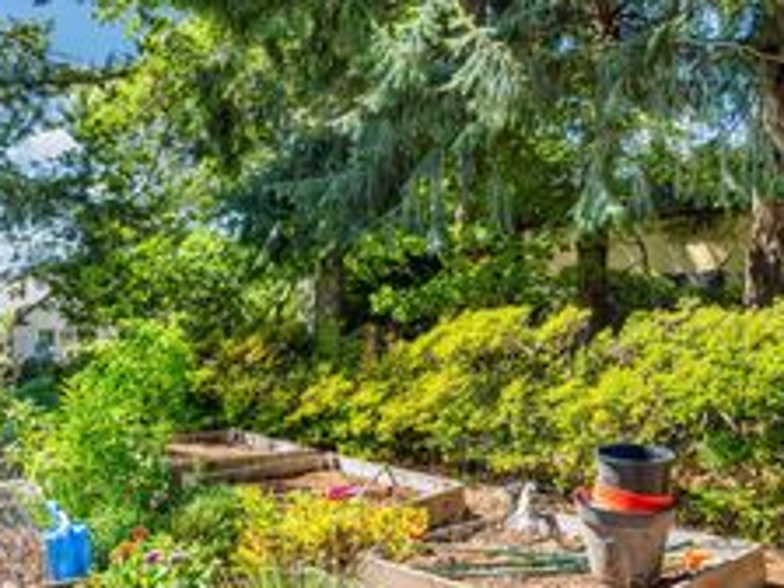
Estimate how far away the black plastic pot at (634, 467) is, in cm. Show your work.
Edge pixels: (594, 463), (673, 470)
Real size ≈ 33.9 cm
Size in pixels = √((673 - 594)² + (470 - 463)²) = 79 px
Focal length ≈ 780 px
Distance = focal length · real size / size in pixels = 780 · 33.9 / 79 = 334.7 cm
